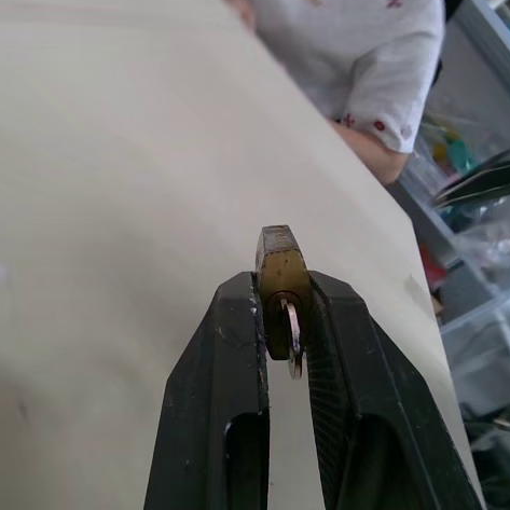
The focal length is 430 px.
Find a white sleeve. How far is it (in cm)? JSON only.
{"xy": [394, 76], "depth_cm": 71.0}
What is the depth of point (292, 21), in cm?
69.6
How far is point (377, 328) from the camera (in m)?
0.075
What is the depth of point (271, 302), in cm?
8.9
